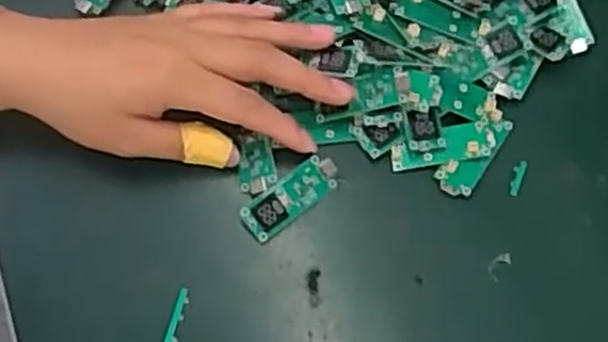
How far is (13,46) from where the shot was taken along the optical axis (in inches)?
14.08

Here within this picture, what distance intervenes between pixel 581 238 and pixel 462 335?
0.076 metres

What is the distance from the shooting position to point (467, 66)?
0.401m

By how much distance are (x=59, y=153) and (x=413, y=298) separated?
18.9 cm

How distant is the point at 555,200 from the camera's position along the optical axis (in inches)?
15.31

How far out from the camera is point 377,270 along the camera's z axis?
376mm

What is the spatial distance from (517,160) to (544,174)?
14 millimetres

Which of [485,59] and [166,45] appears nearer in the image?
[166,45]

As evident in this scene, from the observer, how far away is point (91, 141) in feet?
1.215

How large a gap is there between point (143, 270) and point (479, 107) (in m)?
0.185

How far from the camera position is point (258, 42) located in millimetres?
380

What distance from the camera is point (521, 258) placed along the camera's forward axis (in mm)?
378

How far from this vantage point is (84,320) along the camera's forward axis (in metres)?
0.365

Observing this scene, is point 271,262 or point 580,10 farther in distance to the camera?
point 580,10

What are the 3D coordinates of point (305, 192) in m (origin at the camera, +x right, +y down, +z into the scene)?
(0.001, 0.010, 0.384)

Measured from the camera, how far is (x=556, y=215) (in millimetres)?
387

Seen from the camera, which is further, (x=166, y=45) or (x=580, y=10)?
(x=580, y=10)

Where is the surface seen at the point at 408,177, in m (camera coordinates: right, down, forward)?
(0.051, 0.003, 0.391)

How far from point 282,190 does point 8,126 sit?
0.463 feet

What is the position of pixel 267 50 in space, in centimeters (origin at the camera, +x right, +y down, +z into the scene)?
(-1.8, -5.8, 37.6)

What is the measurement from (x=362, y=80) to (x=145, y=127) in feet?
0.354
